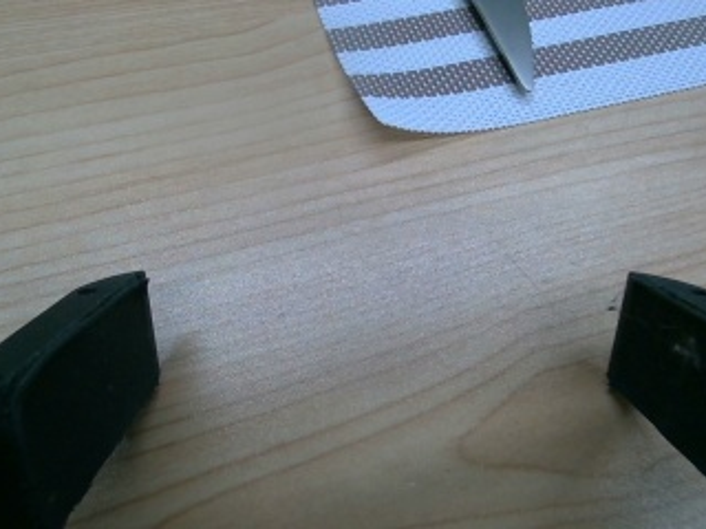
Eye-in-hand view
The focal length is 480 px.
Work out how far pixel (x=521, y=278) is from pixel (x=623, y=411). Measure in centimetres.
That's roughly 3.3 cm.

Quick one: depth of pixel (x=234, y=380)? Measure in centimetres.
Its depth is about 9.7 cm.

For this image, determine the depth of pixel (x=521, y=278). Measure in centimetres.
Somewhere near 10.8 cm.

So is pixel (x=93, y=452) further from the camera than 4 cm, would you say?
Yes.

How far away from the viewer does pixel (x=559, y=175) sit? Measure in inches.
About 4.8 in.

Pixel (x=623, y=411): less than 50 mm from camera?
No.

